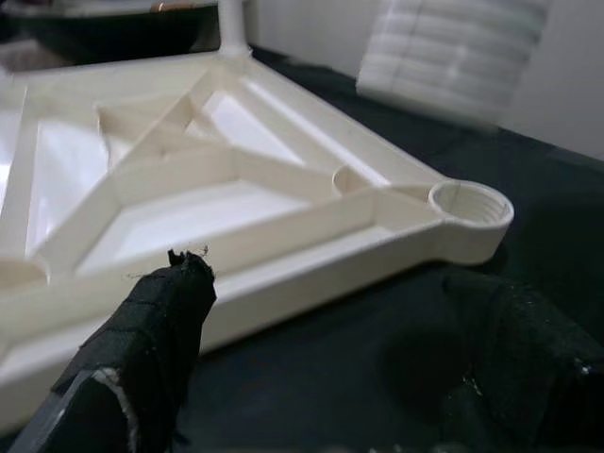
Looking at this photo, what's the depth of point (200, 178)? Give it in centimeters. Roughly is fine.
roughly 30 centimeters
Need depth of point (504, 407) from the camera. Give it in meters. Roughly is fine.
roughly 0.07 meters
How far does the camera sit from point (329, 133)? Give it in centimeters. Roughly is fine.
roughly 37 centimeters
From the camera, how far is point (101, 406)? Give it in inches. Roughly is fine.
roughly 2 inches
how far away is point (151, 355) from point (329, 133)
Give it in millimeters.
roughly 328 millimeters
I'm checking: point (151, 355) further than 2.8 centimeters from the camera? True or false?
true
